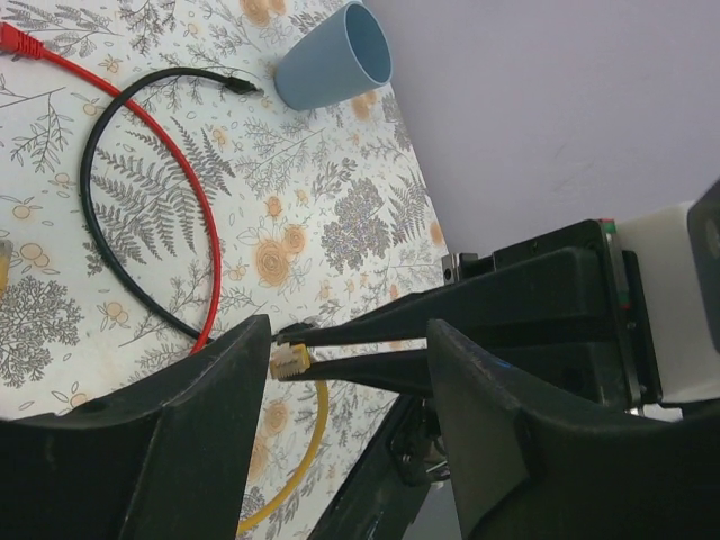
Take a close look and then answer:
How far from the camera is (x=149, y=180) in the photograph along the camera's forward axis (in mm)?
330

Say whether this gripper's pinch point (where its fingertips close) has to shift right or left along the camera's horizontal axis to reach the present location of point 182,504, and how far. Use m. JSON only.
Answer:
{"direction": "left", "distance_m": 0.027}

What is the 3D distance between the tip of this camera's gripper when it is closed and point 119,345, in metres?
0.216

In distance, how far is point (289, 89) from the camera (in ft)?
1.472

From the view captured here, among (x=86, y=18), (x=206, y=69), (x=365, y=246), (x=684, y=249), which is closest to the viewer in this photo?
(x=684, y=249)

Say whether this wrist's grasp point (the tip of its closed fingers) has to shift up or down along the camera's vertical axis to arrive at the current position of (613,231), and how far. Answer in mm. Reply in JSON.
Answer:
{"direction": "up", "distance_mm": 32}

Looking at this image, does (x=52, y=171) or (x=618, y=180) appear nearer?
(x=52, y=171)

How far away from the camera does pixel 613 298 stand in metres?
0.137

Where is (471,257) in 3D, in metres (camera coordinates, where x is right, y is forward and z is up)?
(0.061, 0.222, 0.009)

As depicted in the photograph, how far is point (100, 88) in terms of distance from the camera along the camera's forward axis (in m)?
0.310

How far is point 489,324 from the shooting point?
154 millimetres

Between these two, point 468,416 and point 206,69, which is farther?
point 206,69

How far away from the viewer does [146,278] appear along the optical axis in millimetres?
318

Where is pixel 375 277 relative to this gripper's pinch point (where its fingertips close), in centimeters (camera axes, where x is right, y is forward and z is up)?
(3.1, 40.4, 1.4)

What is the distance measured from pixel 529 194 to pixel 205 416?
689 mm

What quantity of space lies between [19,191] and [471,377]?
0.290 meters

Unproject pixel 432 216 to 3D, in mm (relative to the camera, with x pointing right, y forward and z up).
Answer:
(131, 710, 92)

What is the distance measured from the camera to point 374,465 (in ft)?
1.634

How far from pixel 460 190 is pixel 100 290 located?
0.581 m

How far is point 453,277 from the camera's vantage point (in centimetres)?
21.8

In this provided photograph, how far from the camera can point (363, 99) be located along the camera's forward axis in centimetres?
59.4

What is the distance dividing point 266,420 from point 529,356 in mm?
294

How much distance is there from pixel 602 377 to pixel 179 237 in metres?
0.305

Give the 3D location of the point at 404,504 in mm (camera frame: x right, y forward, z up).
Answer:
(65, 535, -281)

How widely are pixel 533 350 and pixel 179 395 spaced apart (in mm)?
111

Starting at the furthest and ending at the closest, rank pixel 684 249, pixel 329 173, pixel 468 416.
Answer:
pixel 329 173, pixel 684 249, pixel 468 416

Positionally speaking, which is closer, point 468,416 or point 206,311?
point 468,416
